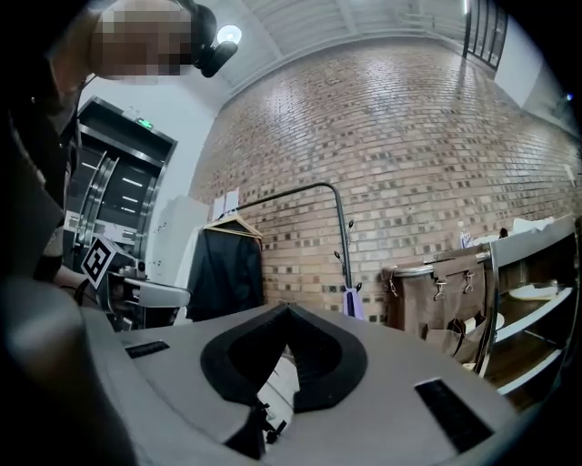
Work out how far the spot at pixel (357, 219) is from the camera's viewpoint.
Options: 1507 mm | 828 mm
828 mm
please estimate depth for the spot at pixel (285, 239)
Options: 1036 mm | 501 mm
1036 mm
Measure the straight-line distance from the spot at pixel (264, 162) to the spot at pixel (170, 272).
Options: 2983 mm | 1549 mm | 5744 mm | 805 mm
1549 mm
